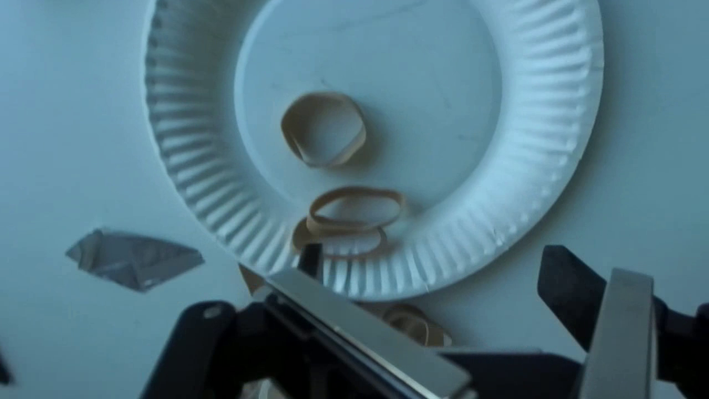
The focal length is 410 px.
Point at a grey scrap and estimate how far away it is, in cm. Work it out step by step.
Position in the image: (136, 259)
Edge pixels: (68, 249), (185, 272)
Apparent size = √((185 - 68)² + (272 - 249)²) = 119 px
True size ≈ 6.7 cm
Distance from the camera = focal length × true size / apparent size = 410 × 6.7 / 119 = 23.1 cm
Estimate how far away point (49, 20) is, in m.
0.200
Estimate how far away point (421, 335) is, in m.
0.242
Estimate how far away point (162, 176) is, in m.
0.225
